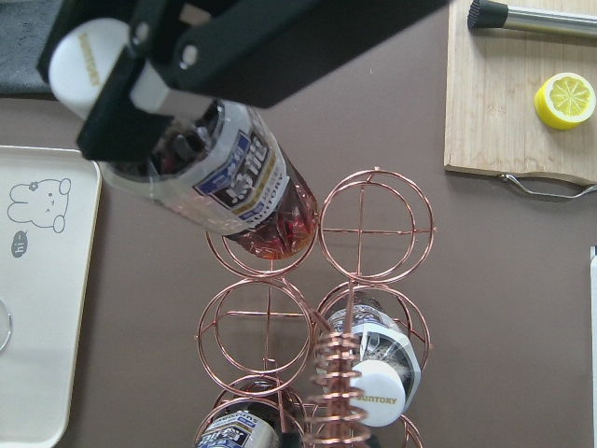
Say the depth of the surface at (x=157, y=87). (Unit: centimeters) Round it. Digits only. 11
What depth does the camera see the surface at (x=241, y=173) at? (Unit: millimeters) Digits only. 184
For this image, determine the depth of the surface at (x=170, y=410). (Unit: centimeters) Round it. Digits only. 43
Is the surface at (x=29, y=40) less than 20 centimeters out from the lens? no
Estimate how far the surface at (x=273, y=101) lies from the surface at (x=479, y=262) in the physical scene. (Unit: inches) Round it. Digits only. 16
